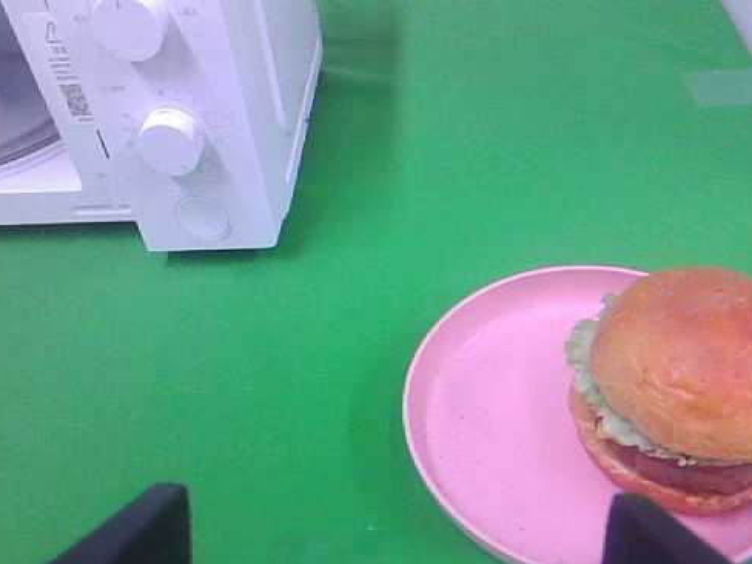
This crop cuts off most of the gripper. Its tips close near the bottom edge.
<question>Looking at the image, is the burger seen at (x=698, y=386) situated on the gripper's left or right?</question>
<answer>Right</answer>
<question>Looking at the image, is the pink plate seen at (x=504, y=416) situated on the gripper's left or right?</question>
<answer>Right</answer>
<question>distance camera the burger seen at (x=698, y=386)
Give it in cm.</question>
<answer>Roughly 33.5 cm</answer>
